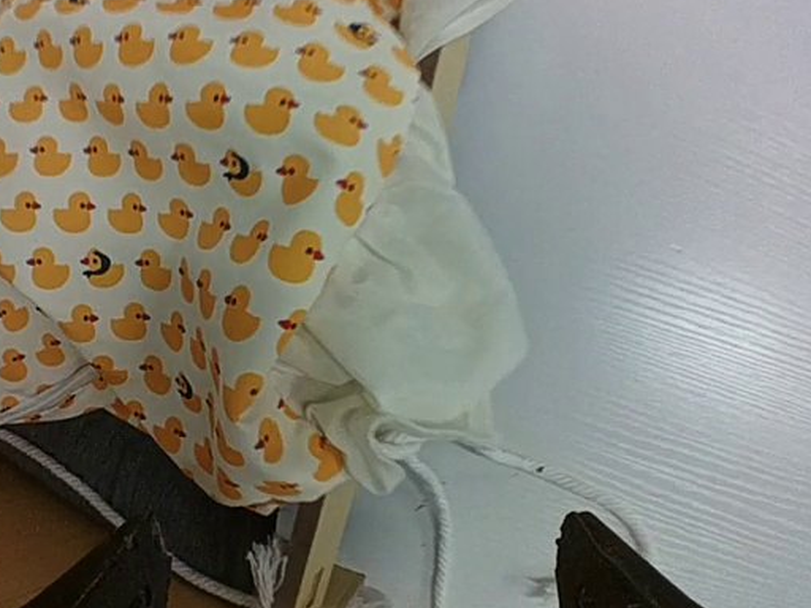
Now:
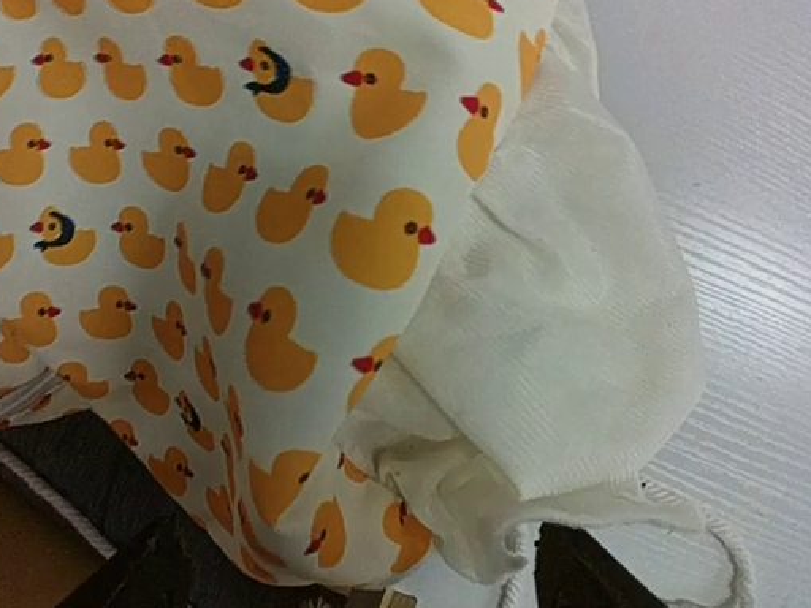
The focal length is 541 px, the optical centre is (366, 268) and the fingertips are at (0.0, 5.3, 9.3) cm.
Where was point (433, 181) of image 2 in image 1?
[322, 226]
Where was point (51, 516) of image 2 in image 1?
[67, 496]
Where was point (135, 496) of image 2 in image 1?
[138, 472]
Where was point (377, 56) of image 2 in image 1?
[294, 158]
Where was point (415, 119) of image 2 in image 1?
[312, 193]
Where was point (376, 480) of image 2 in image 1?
[304, 419]
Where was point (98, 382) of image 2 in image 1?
[121, 370]
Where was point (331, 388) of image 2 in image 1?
[268, 336]
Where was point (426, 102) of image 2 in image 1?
[319, 183]
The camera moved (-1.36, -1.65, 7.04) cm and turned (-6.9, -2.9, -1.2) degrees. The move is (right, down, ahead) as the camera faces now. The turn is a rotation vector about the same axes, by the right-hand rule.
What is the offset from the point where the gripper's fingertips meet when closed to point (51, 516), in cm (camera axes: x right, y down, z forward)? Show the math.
In image 1: (67, 496)
Lens distortion: significant, but it mostly cancels in the depth
With the camera's turn undone = (67, 496) rotated by (6.9, 2.9, 1.2) degrees = (109, 412)
Shift in y = 412 - 516 = -104 px
Pixels from centre = 412 - 268 = 144 px
Depth = (focal length * move down - pixels from centre * move ahead) / shift = (541 * (-1.65) - 144 * 7.04) / (-104) = (-892.65 - 1013.76) / (-104) = -1906.41 / (-104) = 18.3 cm
Right of the camera: about -13.2 cm
Down from the camera: about 10.4 cm
From the fingertips = (right, down, depth) - fingertips = (-13.2, 10.4, 18.3) - (0.0, 5.3, 9.3) = (-13.2, 5.1, 9.0) cm
Between the fingers? no
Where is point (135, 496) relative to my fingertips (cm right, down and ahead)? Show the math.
In image 1: (138, 472)
Lens distortion: significant, but it mostly cancels in the depth
With the camera's turn undone = (138, 472) rotated by (6.9, 2.9, 1.2) degrees = (174, 393)
Shift in y = 393 - 496 = -103 px
Pixels from centre = 393 - 268 = 125 px
Depth = (focal length * move down - pixels from centre * move ahead) / shift = (541 * (-1.65) - 125 * 7.04) / (-103) = (-892.65 - 880) / (-103) = -1772.65 / (-103) = 17.2 cm
Right of the camera: about -8.4 cm
Down from the camera: about 8.3 cm
From the fingertips = (right, down, depth) - fingertips = (-8.4, 8.3, 17.2) - (0.0, 5.3, 9.3) = (-8.4, 3.0, 7.9) cm
Between the fingers? no
